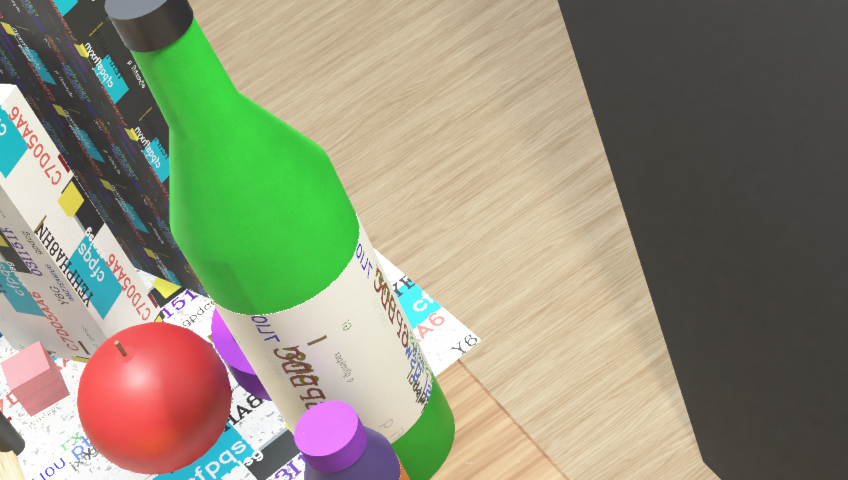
Prompt: How much deeper does the block seen at (34, 379) sit in the image than the bottle seen at (282, 246) (inches)?
Response: ~9 inches.

Prompt: Which would the camera see as farther away: the spot at pixel (757, 164) or the spot at pixel (215, 377)?
Response: The spot at pixel (757, 164).

Prompt: What is the depth separation between the spot at pixel (347, 359) and the spot at pixel (360, 186), the farther of the two (inches)?
Response: ~64 inches.

Prompt: what depth is the spot at pixel (519, 377) at
Report lengths in inches.
Response: ~80 inches.

Prompt: How far is the spot at pixel (298, 306) from where the picture was taken (inches)?
Response: ~28 inches.

